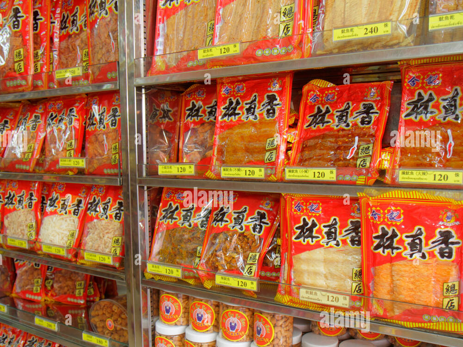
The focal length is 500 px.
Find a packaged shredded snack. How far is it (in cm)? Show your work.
Position in the image: (418, 260)
Opposite edges: (395, 191), (441, 330)
Size in the image = sqrt((441 - 395)^2 + (330 - 191)^2) = 146 px
True size ≈ 24.6 cm
Depth = focal length * true size / size in the image = 500 * 24.6 / 146 = 84.2 cm
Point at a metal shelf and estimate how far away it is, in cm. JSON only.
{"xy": [314, 314], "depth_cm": 91.5}
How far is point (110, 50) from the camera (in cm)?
118.9
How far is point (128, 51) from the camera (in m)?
1.062
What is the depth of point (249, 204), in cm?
107.2
